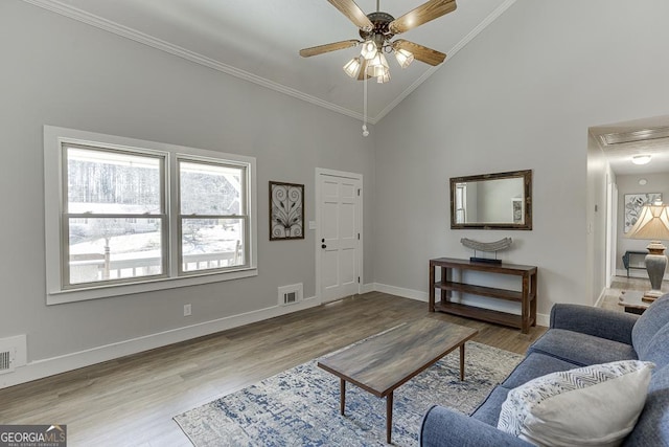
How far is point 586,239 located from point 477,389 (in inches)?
97.6

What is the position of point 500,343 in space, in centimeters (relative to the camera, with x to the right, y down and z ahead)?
(179, 130, 329)

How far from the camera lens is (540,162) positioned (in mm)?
3828

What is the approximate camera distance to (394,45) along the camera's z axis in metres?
2.47

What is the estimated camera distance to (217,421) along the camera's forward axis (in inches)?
80.4

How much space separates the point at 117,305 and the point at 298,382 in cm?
196

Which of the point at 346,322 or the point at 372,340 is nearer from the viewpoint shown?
the point at 372,340

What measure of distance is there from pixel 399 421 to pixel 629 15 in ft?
15.1

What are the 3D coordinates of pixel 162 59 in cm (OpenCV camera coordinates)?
(-182, -174, 322)

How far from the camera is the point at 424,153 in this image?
16.2 ft

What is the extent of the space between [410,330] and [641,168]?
6.87 metres

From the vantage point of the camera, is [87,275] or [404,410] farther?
[87,275]

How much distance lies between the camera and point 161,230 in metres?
3.29

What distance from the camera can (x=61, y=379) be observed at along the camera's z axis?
257 cm

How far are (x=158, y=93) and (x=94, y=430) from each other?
2.98 m

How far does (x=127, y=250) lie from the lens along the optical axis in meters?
3.10

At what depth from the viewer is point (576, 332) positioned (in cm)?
217

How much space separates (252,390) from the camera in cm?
239

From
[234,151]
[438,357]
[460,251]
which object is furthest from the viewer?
[460,251]

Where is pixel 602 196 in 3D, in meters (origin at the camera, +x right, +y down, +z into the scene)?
(4.12, -0.42, 4.67)

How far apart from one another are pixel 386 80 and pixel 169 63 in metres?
2.35

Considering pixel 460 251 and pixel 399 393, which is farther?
pixel 460 251

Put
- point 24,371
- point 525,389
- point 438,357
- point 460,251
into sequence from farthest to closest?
point 460,251
point 24,371
point 438,357
point 525,389
